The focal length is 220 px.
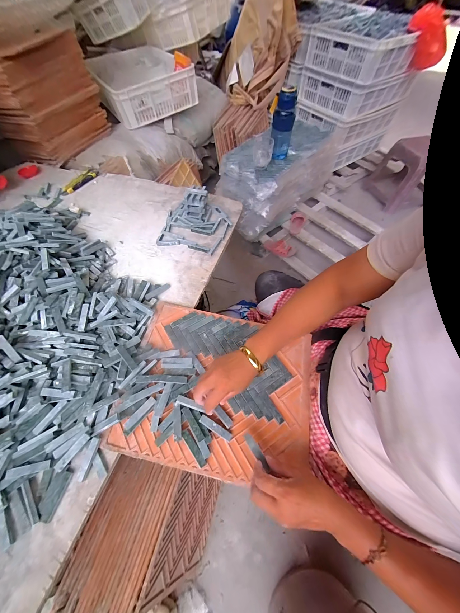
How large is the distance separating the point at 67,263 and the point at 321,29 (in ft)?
4.77

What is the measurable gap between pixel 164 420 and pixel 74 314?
27.6 centimetres

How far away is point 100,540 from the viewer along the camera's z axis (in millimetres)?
421

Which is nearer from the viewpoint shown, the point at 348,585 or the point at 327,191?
the point at 348,585

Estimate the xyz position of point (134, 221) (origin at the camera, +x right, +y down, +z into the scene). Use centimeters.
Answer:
(-27.4, -24.4, 62.9)

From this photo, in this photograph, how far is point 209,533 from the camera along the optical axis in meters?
0.62

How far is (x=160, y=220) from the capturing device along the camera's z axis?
637 millimetres

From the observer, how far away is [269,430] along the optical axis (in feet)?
1.31

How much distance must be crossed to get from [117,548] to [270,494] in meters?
0.36

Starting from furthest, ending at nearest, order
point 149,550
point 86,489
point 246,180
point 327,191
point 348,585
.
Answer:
point 327,191 → point 246,180 → point 348,585 → point 149,550 → point 86,489

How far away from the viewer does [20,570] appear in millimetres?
287

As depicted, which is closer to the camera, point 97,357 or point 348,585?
point 97,357

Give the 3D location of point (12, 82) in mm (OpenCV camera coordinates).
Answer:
(-625, -642, 625)

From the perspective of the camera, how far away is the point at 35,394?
38.7 cm

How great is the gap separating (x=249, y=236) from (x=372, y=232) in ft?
2.10

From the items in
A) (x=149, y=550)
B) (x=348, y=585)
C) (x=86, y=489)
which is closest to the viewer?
(x=86, y=489)

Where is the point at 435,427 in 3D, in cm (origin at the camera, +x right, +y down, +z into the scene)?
(17.3, 10.2, 18.9)

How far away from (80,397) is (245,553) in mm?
638

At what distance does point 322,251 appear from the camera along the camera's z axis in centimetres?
108.9

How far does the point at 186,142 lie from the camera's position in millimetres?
1083

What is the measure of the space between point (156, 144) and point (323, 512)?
1.29m

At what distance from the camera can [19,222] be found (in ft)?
1.69

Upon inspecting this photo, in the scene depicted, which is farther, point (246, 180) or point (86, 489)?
point (246, 180)
